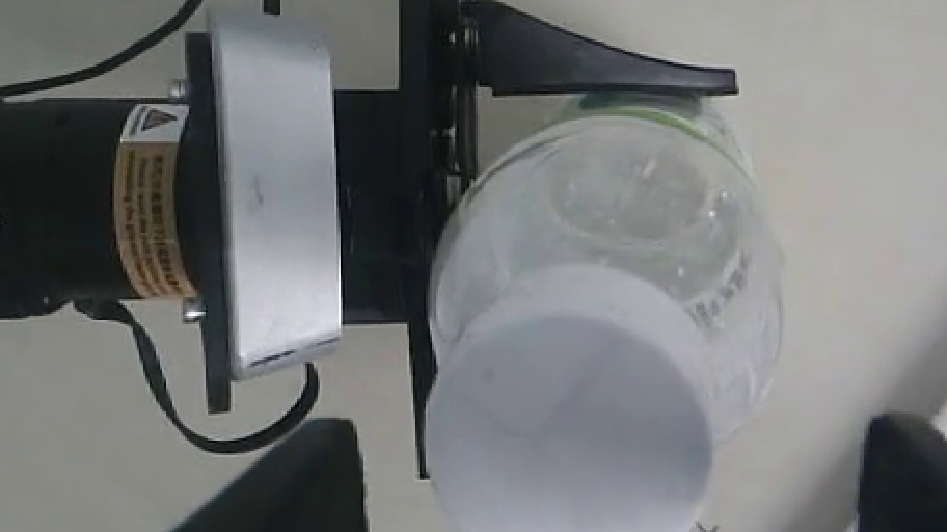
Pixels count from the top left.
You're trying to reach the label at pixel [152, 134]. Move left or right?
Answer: left
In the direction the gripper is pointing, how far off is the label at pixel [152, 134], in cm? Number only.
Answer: 16.1
